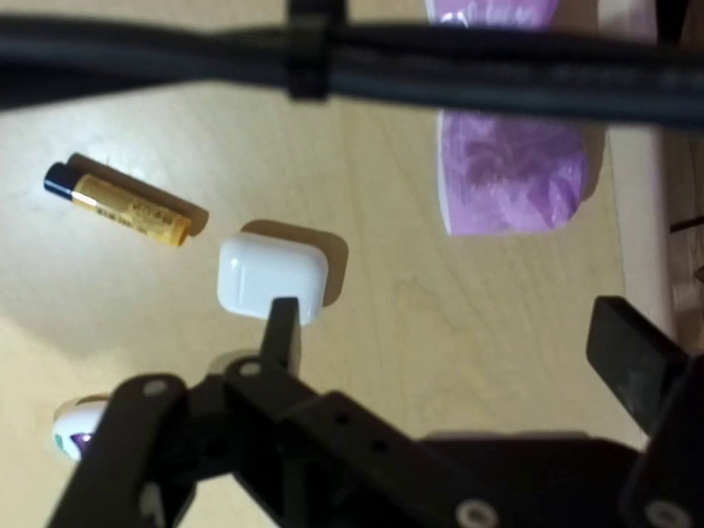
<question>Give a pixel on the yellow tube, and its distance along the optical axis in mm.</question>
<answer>(127, 211), 253 mm</answer>
